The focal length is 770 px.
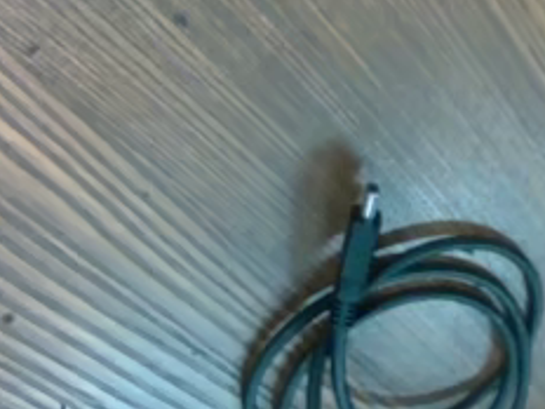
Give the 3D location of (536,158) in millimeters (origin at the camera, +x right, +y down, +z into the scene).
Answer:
(101, -18, 281)

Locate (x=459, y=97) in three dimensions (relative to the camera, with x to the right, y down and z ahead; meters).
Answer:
(0.065, -0.038, 0.261)

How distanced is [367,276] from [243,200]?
0.06 metres

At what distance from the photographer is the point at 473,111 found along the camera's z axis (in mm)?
265

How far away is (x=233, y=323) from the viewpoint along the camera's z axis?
28.9 centimetres

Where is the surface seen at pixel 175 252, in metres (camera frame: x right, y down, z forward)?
(-0.031, 0.016, 0.270)

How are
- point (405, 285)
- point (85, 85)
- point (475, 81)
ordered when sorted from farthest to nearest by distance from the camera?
point (405, 285), point (475, 81), point (85, 85)

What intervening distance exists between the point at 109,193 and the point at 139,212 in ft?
0.04

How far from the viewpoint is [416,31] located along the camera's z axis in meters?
0.25

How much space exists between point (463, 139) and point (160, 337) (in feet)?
0.42

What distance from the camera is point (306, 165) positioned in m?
0.26

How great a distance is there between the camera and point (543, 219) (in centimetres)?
29.6

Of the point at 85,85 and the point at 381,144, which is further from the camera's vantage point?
the point at 381,144

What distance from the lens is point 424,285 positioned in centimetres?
29.9

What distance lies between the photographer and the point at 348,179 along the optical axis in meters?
0.27

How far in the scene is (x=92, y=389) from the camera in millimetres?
291

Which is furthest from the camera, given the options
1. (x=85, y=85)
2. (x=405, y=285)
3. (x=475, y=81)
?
(x=405, y=285)

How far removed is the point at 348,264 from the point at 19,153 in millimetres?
103

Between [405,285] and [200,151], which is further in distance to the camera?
[405,285]

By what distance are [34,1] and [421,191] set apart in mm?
137

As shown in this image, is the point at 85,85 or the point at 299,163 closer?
the point at 85,85

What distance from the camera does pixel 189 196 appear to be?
261mm

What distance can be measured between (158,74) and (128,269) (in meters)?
0.07
